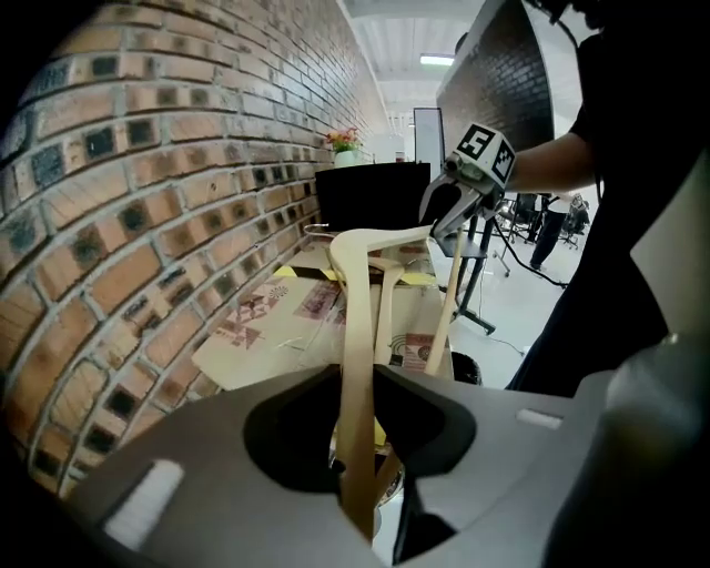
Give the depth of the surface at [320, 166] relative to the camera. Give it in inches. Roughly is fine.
Depth: 23 inches.
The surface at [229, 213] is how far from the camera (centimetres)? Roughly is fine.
Around 28 centimetres.
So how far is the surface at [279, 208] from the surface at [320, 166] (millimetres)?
Around 325 millimetres.
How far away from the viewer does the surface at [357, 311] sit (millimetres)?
Roughly 129 millimetres.
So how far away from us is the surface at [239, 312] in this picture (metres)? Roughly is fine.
Close to 0.30 metres.
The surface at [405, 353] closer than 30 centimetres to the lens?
Yes
